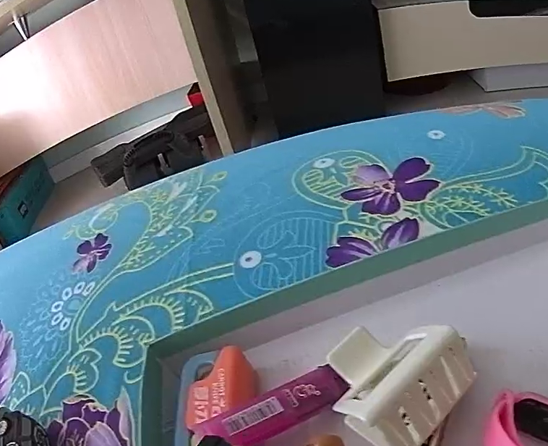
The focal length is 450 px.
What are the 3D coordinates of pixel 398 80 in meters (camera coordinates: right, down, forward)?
(0.356, -0.451, 1.288)

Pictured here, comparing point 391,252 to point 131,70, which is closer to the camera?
point 391,252

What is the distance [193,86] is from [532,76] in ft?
3.682

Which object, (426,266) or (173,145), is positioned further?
(173,145)

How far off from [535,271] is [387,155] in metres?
0.153

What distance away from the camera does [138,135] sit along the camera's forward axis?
165.4cm

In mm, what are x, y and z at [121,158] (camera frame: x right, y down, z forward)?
(-464, -205, 1278)

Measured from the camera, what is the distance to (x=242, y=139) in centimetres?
119.6

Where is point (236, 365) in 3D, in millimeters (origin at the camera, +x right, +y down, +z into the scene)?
(-20, 67, 207)

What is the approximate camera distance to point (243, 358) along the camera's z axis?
21.2cm

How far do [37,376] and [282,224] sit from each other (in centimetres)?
21.1

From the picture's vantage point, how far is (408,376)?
5.69 inches

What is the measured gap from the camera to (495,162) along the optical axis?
0.291 m

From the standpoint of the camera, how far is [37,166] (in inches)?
64.37

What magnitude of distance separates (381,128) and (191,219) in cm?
17.1

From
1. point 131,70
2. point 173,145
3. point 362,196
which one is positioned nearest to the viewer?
point 362,196

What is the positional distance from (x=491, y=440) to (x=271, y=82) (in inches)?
46.73

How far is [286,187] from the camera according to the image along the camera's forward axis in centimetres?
33.5

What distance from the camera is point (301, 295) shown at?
227 mm

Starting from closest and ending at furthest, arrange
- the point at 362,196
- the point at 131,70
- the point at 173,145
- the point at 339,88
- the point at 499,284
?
1. the point at 499,284
2. the point at 362,196
3. the point at 173,145
4. the point at 339,88
5. the point at 131,70

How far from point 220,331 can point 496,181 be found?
0.675ft

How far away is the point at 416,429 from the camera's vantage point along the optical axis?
14.4 centimetres
